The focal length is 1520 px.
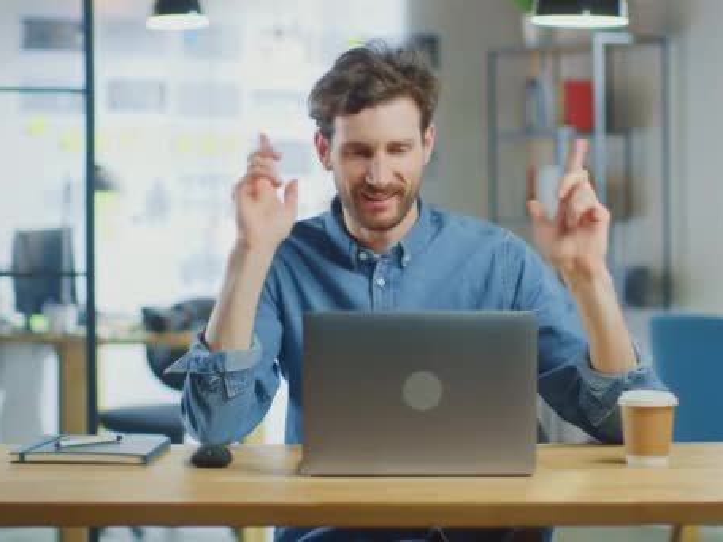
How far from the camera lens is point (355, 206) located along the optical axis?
8.63ft

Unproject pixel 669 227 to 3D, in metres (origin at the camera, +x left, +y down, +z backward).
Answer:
(-1.59, -0.23, -7.82)

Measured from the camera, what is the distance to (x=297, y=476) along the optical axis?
2159 millimetres

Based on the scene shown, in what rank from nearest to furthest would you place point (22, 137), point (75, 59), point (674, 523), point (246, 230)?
point (674, 523) < point (246, 230) < point (22, 137) < point (75, 59)

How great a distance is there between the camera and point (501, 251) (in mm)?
2703

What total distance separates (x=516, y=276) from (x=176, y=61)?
5.54 metres

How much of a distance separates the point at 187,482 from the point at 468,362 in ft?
1.41

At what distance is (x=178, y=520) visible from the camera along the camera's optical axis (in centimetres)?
198

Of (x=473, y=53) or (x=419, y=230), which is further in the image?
(x=473, y=53)

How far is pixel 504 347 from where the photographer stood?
211 cm

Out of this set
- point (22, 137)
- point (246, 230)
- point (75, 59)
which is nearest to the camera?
point (246, 230)

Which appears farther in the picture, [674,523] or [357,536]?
[357,536]

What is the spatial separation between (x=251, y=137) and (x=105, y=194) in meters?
0.89

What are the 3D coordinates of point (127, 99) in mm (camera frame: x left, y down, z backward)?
(1221, -898, -7925)

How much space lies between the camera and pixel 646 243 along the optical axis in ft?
26.0

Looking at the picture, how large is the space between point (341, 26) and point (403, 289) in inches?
229

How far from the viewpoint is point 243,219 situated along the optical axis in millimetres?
2377

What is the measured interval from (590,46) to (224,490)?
20.9 feet

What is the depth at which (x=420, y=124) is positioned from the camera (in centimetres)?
267

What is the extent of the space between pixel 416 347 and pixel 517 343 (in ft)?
0.47

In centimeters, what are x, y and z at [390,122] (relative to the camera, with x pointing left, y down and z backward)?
(-5, -26, -261)

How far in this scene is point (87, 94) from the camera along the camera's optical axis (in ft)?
13.3

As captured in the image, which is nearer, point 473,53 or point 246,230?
point 246,230
